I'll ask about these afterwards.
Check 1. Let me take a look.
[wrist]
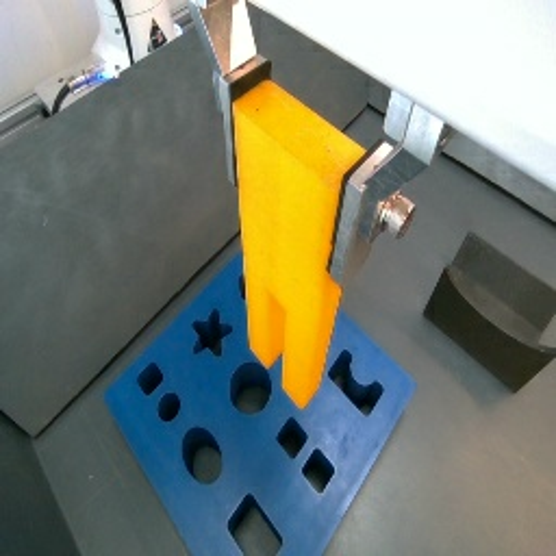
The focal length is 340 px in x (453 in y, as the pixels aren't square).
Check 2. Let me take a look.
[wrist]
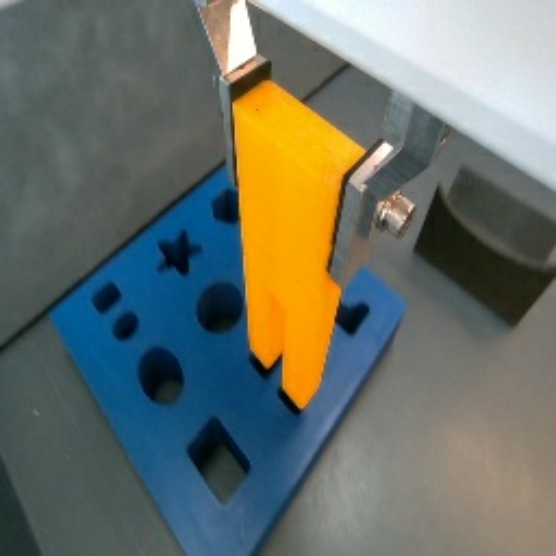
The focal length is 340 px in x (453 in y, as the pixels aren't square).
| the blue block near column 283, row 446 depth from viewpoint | 24.9 cm |
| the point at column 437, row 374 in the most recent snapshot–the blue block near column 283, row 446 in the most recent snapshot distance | 17.2 cm |
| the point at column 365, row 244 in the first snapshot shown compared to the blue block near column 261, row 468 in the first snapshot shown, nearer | the point at column 365, row 244 in the first snapshot shown |
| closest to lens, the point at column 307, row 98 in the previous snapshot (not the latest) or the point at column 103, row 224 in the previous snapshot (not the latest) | the point at column 103, row 224 in the previous snapshot (not the latest) |
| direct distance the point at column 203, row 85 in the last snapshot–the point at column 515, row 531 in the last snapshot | 48.1 cm |
